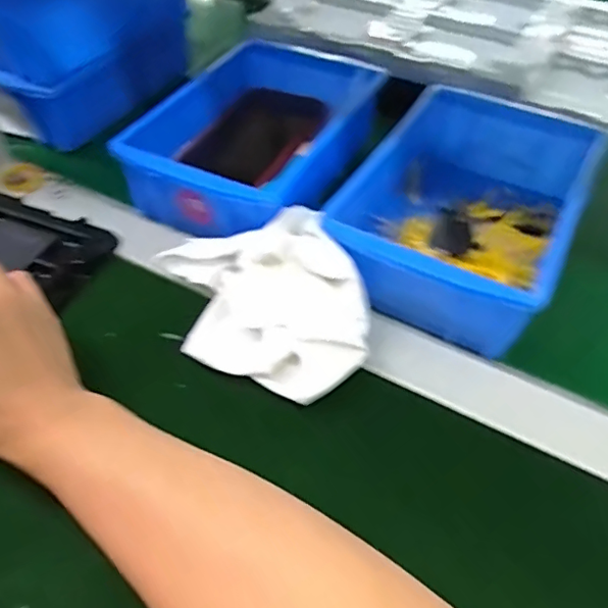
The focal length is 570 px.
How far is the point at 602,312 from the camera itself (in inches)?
25.52

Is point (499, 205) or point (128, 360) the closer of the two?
point (128, 360)

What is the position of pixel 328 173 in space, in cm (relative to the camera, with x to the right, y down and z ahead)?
(1.9, -10.0, 43.7)

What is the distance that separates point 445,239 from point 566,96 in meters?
0.216

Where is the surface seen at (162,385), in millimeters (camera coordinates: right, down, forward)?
(-85, 49, 336)

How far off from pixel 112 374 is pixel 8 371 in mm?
83

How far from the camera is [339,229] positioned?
13.05 inches

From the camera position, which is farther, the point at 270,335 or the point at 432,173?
the point at 432,173

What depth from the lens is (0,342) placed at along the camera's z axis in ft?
0.862

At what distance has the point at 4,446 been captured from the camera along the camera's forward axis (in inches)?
10.24

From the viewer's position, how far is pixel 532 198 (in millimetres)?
448

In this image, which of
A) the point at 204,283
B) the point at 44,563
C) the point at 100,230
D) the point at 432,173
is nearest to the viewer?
the point at 44,563

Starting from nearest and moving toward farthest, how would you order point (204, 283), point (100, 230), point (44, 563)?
1. point (44, 563)
2. point (204, 283)
3. point (100, 230)

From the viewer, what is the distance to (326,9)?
630 millimetres

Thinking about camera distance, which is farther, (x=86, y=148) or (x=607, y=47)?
(x=607, y=47)

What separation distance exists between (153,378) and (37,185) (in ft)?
0.717

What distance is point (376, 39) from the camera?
0.532 m

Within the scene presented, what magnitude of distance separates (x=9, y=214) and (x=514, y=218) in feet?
1.241

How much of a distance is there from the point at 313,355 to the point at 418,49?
14.36 inches

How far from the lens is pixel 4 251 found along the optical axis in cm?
39.4

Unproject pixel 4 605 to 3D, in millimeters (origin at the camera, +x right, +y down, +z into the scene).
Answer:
(-137, 138, 251)

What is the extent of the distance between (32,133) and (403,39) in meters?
0.372

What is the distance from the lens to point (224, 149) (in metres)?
0.499
